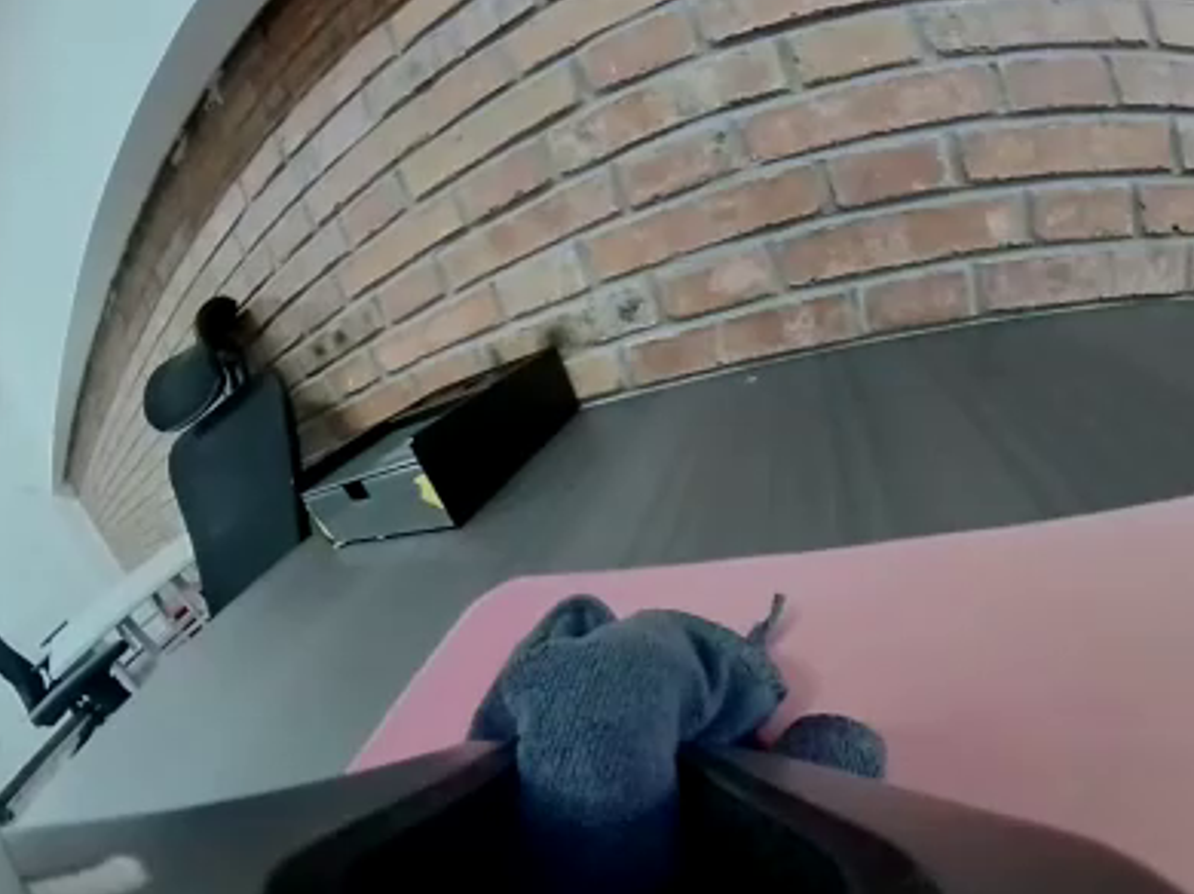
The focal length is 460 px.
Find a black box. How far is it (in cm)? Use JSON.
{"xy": [433, 463], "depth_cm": 34.2}
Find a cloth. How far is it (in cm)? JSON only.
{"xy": [623, 708], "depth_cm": 9.4}
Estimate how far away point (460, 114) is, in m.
0.396
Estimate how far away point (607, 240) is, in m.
0.430
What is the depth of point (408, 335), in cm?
57.7
